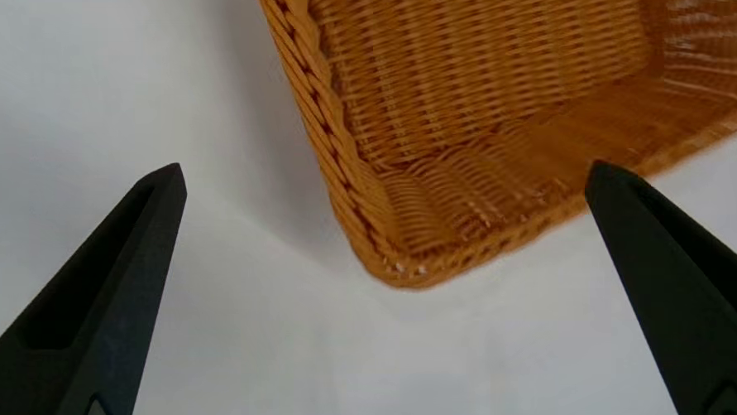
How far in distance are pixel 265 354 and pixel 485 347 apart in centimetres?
15.1

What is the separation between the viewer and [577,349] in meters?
0.397

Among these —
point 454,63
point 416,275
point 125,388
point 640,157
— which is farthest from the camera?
point 454,63

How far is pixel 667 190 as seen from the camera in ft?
1.330

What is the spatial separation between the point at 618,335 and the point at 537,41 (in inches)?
9.03

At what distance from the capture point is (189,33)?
0.282 meters

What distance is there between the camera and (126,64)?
0.273 meters

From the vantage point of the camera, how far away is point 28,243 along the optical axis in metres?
0.269

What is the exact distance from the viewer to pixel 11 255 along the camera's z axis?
0.877ft

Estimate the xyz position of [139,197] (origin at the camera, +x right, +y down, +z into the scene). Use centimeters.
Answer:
(-4.5, -0.2, 10.3)

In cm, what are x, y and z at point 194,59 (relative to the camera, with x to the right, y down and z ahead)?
(-9.4, -8.0, 28.4)

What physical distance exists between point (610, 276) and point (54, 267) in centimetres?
36.7

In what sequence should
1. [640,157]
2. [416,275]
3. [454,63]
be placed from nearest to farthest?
1. [416,275]
2. [640,157]
3. [454,63]

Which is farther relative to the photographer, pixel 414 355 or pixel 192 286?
pixel 414 355

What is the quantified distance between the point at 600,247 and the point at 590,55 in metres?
0.137

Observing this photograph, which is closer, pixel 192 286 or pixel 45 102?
pixel 45 102

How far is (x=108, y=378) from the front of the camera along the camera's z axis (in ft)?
0.256

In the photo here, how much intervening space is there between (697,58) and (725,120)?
6.1 centimetres

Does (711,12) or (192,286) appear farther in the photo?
(711,12)

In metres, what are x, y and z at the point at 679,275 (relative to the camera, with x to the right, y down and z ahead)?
(0.052, 0.011, 0.090)

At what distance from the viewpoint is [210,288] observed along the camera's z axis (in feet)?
0.994

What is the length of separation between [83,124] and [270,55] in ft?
0.346

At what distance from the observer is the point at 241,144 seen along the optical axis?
29.8 cm
